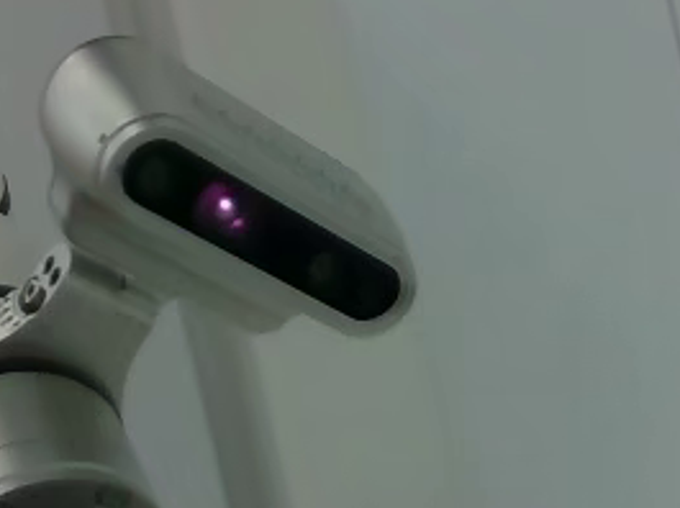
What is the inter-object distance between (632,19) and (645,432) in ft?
0.706

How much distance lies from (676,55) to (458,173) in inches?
9.66

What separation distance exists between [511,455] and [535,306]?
11.5 centimetres

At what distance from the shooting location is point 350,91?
3.572 feet

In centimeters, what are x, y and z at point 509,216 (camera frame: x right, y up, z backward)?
(9.9, 2.2, -91.1)

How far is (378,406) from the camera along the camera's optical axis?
3.762 feet

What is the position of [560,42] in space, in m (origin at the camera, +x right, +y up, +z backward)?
(0.116, 0.110, -0.824)

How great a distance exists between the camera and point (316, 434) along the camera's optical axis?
1278 mm

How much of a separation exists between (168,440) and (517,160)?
27.89 inches

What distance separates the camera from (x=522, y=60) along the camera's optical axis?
86.4 centimetres

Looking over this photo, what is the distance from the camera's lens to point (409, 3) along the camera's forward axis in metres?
0.983

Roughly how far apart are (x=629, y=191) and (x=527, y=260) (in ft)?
0.409

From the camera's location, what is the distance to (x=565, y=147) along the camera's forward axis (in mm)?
839

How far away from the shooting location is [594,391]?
85.6 centimetres

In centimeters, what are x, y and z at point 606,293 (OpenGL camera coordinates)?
(14.2, -2.1, -82.6)

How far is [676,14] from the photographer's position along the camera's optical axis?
728 mm

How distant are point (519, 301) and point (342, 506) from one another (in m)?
0.395

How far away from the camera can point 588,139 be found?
2.676 ft
